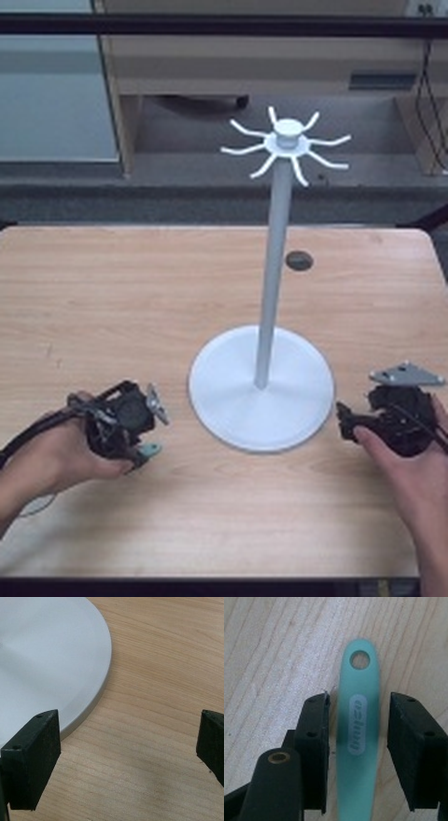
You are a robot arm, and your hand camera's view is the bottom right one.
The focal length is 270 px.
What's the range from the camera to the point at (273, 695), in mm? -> Depth: 118 millimetres.
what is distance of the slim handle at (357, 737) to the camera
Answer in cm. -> The depth is 11.0 centimetres.
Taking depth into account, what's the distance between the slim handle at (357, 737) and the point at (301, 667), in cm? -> ~3.9 centimetres
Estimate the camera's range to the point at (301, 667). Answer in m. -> Its depth is about 0.116 metres.
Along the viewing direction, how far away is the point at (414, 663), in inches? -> 4.5 inches, roughly.
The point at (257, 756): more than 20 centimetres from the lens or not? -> No
